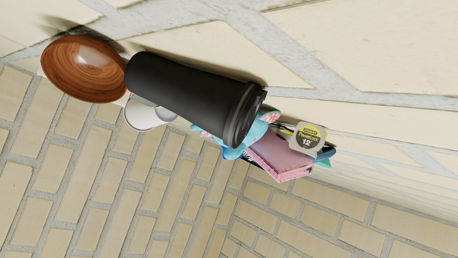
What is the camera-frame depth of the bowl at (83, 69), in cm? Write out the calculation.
Edges: (40, 66), (125, 66)
Actual span across the line of sight: about 15.5 cm
Apparent span = 125 - 40 = 85 px
Focal length: about 330 px
Distance = focal length * actual span / apparent span = 330 * 15.5 / 85 = 60.2 cm
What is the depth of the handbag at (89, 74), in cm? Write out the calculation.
Edges: (37, 70), (124, 70)
Actual span across the line of sight: about 19.5 cm
Apparent span = 124 - 37 = 87 px
Distance = focal length * actual span / apparent span = 330 * 19.5 / 87 = 74.0 cm
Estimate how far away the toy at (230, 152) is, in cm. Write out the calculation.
Edges: (190, 129), (280, 112)
Actual span across the line of sight: about 18.0 cm
Apparent span = sqrt((280 - 190)^2 + (129 - 112)^2) = 92 px
Distance = focal length * actual span / apparent span = 330 * 18.0 / 92 = 64.6 cm
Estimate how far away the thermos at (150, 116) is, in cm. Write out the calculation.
Edges: (126, 103), (176, 118)
Actual span across the line of sight: about 16.4 cm
Apparent span = sqrt((176 - 126)^2 + (118 - 103)^2) = 52 px
Distance = focal length * actual span / apparent span = 330 * 16.4 / 52 = 104.1 cm
